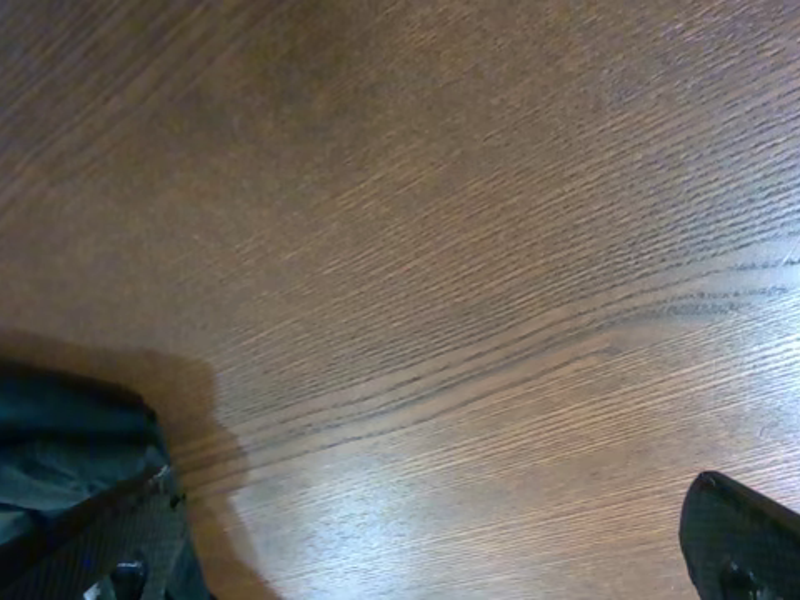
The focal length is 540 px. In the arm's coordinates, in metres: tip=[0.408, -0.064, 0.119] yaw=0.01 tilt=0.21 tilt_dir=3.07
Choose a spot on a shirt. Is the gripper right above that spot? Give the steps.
Shirt: at (4, 437)
Spot straight below the gripper: (501, 259)
Gap right in the picture ~ -0.259 m
Gap up in the picture ~ -0.114 m
Picture right, in the arm's axes = (cos(yaw), sin(yaw)) = (cos(0.01), sin(0.01)) = (1.000, 0.010)
Picture up, in the arm's axes = (-sin(yaw), cos(yaw)) = (-0.010, 1.000)
Move = gap right * picture right + gap up * picture up = -0.259 * (1.000, 0.010) + (-0.114) * (-0.010, 1.000) = (-0.258, -0.117) m
New position = tip + move = (0.408, -0.064) + (-0.258, -0.117) = (0.150, -0.181) m
Length of the move = sqrt((-0.258)**2 + (-0.117)**2) = 0.283 m
Lined up (within 0.02 m)? 0.283 >= 0.02, so no
